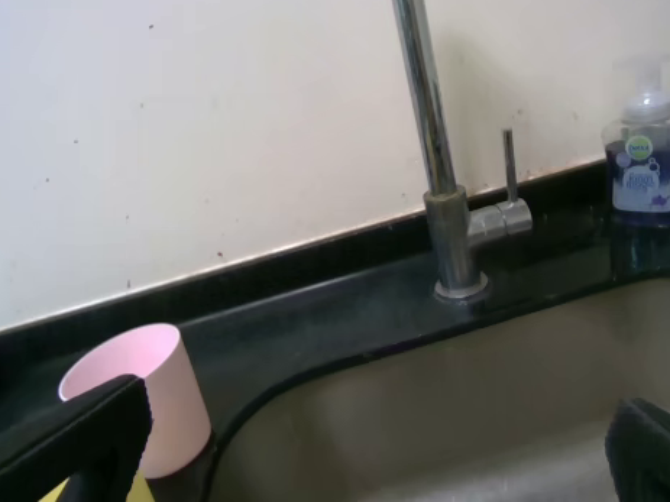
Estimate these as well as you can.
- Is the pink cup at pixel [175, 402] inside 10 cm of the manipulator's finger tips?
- Nope.
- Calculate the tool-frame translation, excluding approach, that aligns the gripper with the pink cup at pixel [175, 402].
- Left: 14.0 cm, down: 16.8 cm.
